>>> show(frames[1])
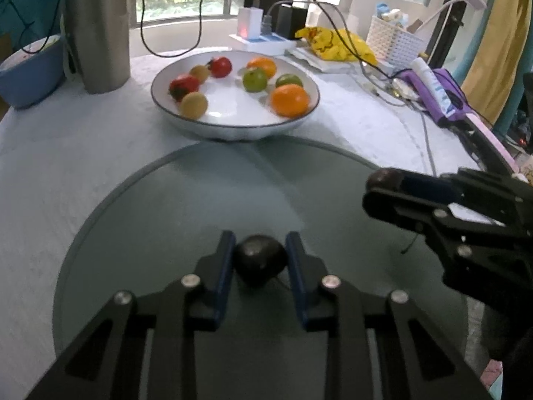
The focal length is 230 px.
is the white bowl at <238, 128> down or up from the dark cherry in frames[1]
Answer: up
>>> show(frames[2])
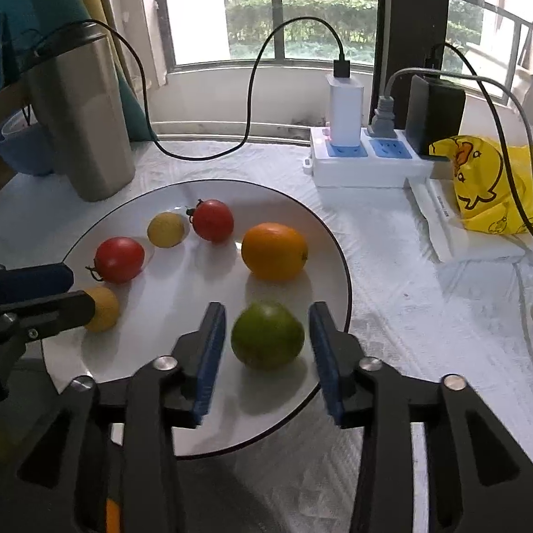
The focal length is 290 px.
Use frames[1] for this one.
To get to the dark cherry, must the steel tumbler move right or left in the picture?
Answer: right
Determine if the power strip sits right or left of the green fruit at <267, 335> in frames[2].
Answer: right
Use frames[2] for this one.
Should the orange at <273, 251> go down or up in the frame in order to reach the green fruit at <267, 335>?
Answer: down
